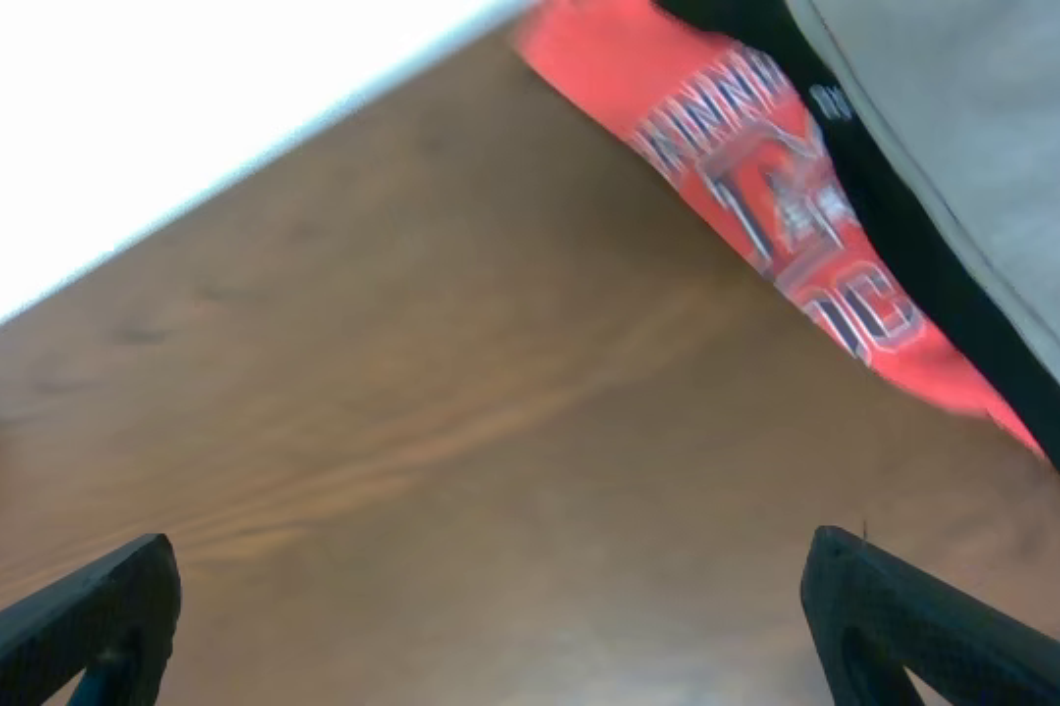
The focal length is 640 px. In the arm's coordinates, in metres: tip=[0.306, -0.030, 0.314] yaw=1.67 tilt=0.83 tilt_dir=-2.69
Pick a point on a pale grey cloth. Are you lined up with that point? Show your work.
Pale grey cloth: at (976, 77)
Spot straight below the gripper: (674, 580)
Offset right in the picture ≈ 0.200 m
Offset up in the picture ≈ 0.281 m
Picture right, in the arm's axes = (cos(yaw), sin(yaw)) = (cos(1.67), sin(1.67)) = (-0.099, 0.995)
Picture up, in the arm's axes = (-sin(yaw), cos(yaw)) = (-0.995, -0.099)
Move = offset right × picture right + offset up × picture up = 0.200 × (-0.099, 0.995) + 0.281 × (-0.995, -0.099) = (-0.299, 0.171) m
Goal = tip + move = (0.306, -0.030) + (-0.299, 0.171) = (0.007, 0.141) m
Distance to move = √((-0.299)² + 0.171²) = 0.344 m
Lined up (within 0.02 m)? 0.344 ≥ 0.02, so no
